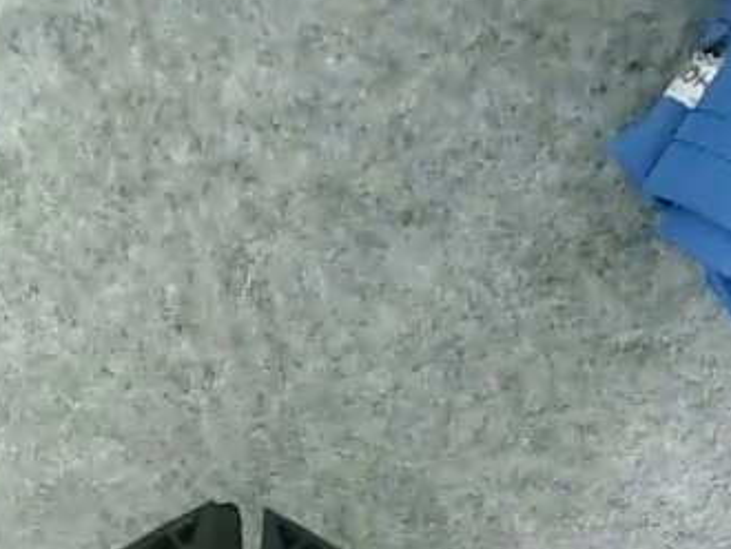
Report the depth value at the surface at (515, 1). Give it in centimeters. About 20.9 cm.
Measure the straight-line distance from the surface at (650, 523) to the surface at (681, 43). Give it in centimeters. Somewhere around 11.2 cm.
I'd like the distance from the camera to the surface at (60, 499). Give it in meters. Roughly 0.234 m from the viewpoint.
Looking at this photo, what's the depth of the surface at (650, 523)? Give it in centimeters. Roughly 24.3 cm.
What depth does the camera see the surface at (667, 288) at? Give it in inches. Its depth is about 9.0 in.
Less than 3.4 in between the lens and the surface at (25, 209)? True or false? false
